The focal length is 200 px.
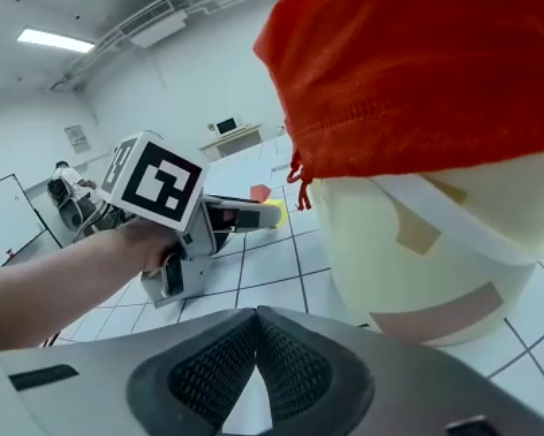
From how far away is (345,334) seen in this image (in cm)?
7.8

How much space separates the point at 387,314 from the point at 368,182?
0.09 m

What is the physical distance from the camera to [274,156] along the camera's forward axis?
670mm

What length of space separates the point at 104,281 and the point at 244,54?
4039 mm

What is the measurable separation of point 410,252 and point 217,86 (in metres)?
4.02

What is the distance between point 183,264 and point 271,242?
119 mm

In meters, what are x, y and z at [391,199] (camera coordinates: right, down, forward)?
(0.045, -0.006, 0.071)

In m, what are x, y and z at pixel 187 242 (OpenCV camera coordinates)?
(-0.074, 0.023, 0.170)

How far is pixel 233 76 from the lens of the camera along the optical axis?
10.142 feet

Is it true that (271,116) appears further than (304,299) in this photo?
Yes

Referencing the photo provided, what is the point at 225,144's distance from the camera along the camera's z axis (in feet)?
12.09

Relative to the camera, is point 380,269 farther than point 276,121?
No

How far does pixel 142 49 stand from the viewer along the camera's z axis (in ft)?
8.73

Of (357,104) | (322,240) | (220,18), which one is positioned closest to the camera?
(357,104)

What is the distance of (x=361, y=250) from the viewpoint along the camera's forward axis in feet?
0.34

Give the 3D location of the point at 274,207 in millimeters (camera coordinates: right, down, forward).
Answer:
(3, -13, 255)

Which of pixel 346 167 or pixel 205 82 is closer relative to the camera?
pixel 346 167

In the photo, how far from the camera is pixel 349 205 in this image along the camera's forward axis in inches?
3.55

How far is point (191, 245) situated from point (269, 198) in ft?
0.79

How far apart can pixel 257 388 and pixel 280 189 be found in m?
0.34

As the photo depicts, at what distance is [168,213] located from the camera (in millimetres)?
153

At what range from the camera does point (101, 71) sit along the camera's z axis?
8.953 feet

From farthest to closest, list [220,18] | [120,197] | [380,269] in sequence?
[220,18] → [120,197] → [380,269]
